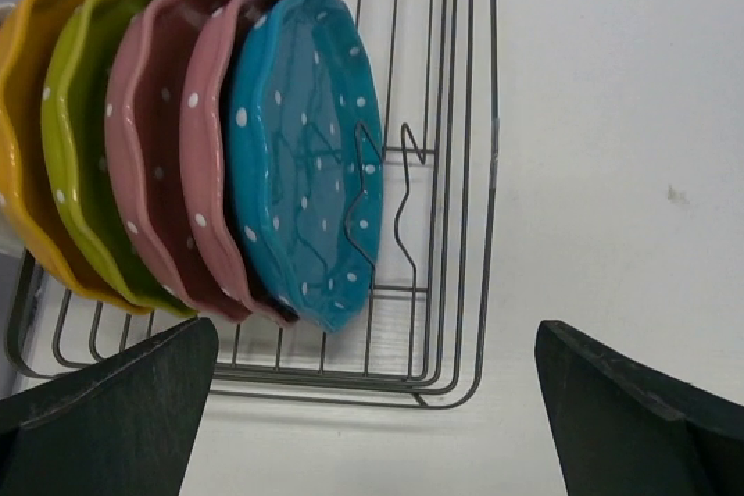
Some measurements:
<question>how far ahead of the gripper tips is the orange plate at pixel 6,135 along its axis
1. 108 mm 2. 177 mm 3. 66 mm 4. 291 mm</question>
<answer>1.</answer>
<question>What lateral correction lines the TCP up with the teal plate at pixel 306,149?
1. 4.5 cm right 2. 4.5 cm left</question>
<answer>2.</answer>
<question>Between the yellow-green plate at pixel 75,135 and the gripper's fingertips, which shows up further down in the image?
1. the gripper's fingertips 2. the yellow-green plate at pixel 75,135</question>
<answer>1.</answer>
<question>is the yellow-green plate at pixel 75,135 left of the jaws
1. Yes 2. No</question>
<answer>1.</answer>
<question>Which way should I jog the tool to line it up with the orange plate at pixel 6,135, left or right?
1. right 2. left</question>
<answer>2.</answer>
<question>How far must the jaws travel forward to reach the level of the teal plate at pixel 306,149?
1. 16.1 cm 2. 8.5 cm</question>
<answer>1.</answer>
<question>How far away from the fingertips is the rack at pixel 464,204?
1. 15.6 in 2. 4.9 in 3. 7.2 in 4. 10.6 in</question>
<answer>4.</answer>
